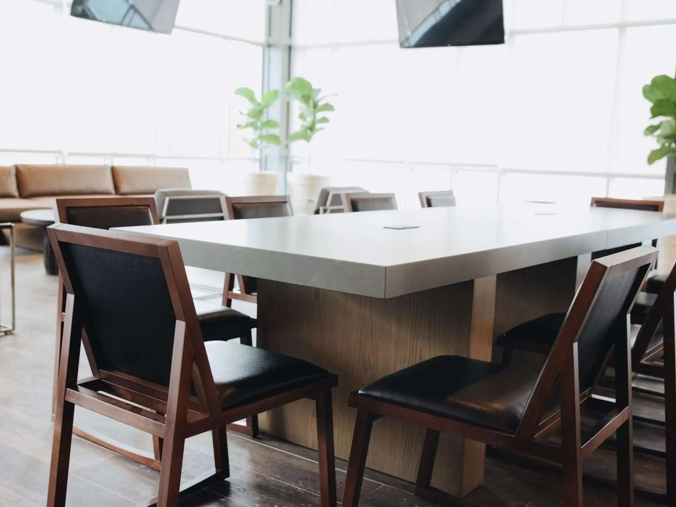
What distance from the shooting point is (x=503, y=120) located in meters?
8.32

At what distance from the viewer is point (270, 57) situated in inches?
397

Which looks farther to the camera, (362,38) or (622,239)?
(362,38)

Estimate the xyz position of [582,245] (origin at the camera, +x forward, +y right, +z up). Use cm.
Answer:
(221, 77, 2)

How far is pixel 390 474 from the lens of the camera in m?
2.17

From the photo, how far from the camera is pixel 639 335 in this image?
209cm

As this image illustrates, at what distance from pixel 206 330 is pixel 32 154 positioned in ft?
20.6

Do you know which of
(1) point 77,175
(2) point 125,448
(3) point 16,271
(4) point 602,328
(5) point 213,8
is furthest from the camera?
(5) point 213,8

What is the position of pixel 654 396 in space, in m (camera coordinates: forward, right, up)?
(3.06, 1.37, -0.62)

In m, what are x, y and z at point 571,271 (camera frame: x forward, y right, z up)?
(2.91, 0.96, -0.08)

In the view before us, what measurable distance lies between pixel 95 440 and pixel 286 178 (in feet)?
26.6

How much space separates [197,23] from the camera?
9.11 m

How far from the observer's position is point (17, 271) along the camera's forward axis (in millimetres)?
5620

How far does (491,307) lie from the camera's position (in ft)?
6.89

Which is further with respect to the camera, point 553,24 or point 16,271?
point 553,24

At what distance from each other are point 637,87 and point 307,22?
15.0 ft

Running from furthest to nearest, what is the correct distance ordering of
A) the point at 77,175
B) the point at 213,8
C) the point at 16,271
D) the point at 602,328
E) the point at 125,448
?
the point at 213,8, the point at 77,175, the point at 16,271, the point at 125,448, the point at 602,328

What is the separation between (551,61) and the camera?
7.95 m

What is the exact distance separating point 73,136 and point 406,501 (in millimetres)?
7053

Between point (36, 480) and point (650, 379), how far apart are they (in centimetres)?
268

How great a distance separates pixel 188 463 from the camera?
2.20 meters

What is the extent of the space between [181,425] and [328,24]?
29.5ft

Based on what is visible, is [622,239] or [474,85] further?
[474,85]
